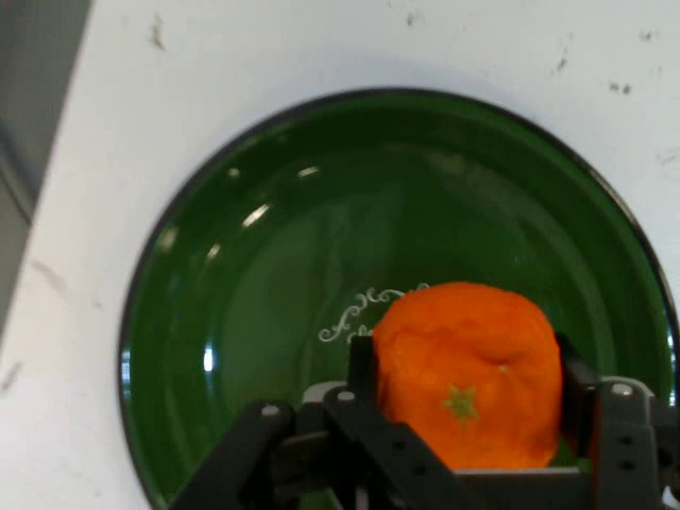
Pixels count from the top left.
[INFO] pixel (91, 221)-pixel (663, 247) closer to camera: pixel (663, 247)
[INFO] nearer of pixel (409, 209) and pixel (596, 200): pixel (596, 200)
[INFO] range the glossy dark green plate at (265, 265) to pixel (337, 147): 62 mm
